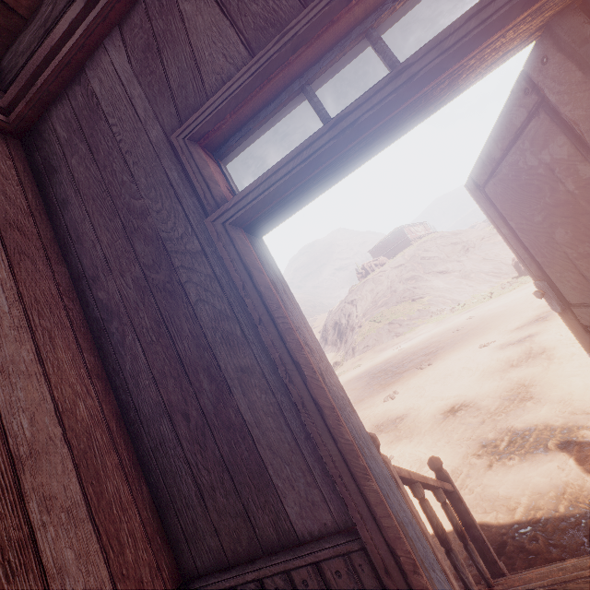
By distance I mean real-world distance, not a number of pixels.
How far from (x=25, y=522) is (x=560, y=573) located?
2.83 m

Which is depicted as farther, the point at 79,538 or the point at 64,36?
the point at 64,36

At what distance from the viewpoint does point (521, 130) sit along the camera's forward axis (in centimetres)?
157

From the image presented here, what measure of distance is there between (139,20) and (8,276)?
159cm

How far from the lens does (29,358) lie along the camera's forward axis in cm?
141

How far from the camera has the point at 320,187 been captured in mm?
1376

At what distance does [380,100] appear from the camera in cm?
111

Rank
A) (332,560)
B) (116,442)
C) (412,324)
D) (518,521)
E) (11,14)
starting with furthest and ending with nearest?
1. (412,324)
2. (518,521)
3. (11,14)
4. (116,442)
5. (332,560)

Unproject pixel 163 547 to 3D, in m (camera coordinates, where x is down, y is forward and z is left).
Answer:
(1.26, 1.47, 0.66)

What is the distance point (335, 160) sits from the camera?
48.6 inches

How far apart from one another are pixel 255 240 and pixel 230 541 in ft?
4.72

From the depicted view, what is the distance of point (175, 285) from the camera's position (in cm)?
153

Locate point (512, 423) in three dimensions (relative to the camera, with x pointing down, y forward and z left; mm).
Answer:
(2088, 4789, -3524)

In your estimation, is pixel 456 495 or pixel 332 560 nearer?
pixel 332 560

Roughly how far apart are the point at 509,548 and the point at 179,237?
13.2ft

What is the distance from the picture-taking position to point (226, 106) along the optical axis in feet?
4.57

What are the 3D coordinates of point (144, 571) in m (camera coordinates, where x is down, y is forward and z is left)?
(1.27, 1.36, 0.69)

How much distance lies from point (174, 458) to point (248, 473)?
427mm

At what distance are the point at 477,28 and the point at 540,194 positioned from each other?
1.11 metres

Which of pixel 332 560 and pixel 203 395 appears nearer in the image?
pixel 332 560

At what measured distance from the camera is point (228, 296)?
1421 mm

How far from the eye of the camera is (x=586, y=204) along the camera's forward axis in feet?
4.66

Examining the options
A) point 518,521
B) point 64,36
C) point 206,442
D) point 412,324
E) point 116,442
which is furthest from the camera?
point 412,324
